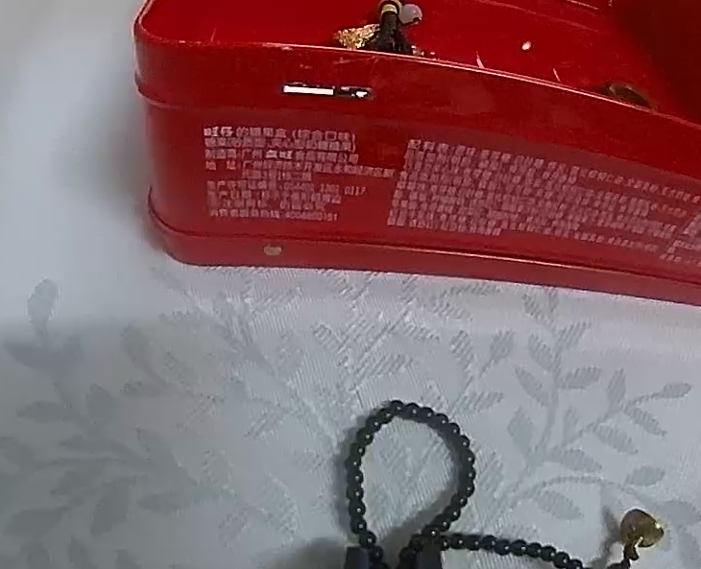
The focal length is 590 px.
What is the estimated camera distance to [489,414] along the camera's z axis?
14.2 centimetres

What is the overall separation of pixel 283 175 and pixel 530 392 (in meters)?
0.083

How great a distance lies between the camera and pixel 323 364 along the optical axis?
144 millimetres

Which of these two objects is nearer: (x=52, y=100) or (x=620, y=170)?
(x=620, y=170)

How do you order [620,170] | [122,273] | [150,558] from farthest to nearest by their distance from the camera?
[122,273]
[620,170]
[150,558]

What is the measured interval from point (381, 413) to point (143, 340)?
0.062m

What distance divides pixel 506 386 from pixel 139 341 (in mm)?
94

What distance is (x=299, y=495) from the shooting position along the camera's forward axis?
12.3cm

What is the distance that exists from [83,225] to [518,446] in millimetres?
136

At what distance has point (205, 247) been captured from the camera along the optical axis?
151 millimetres

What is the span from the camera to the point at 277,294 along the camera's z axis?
155 mm

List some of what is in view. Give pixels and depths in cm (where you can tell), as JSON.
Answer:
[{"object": "black bead necklace", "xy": [416, 456]}, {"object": "open red tin", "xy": [484, 177], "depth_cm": 13.5}]

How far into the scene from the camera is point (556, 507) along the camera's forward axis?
0.424 feet

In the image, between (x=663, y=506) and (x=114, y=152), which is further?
(x=114, y=152)

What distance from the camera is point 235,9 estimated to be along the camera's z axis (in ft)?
0.805

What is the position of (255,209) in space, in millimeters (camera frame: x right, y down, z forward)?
(-23, -19, 142)

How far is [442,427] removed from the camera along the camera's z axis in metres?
0.137

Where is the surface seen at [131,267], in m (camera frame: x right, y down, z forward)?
(-0.060, -0.007, 0.154)
